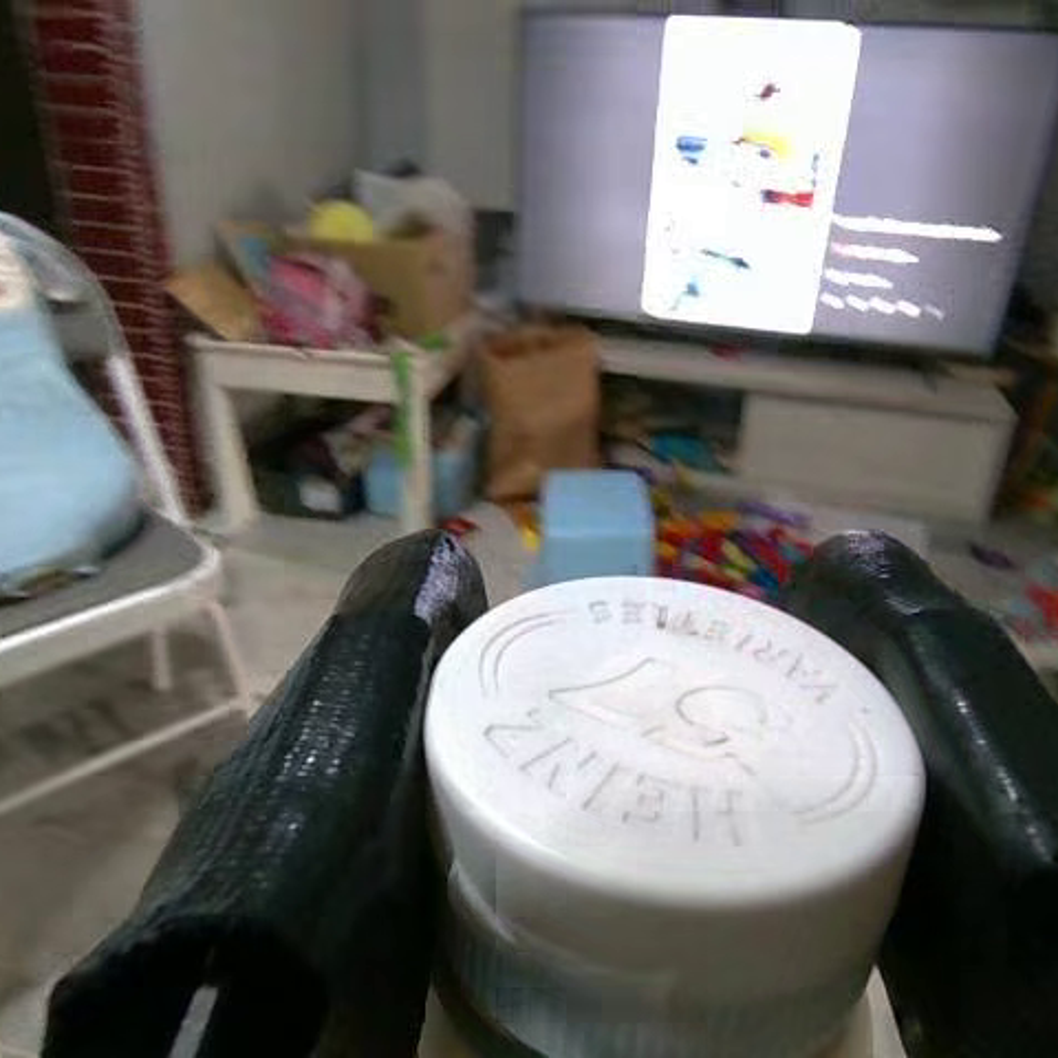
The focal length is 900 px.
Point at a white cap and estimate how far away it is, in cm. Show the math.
Position in the image: (677, 781)
Opposite edges: (427, 728), (904, 862)
Apparent size = sqrt((904 - 427)^2 + (862 - 728)^2) = 495 px
Physical size: about 3.4 cm
Distance = focal length * physical size / apparent size = 900 * 3.4 / 495 = 6.2 cm
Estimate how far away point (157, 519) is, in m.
1.01
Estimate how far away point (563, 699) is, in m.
0.07
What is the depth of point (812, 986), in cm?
6.1
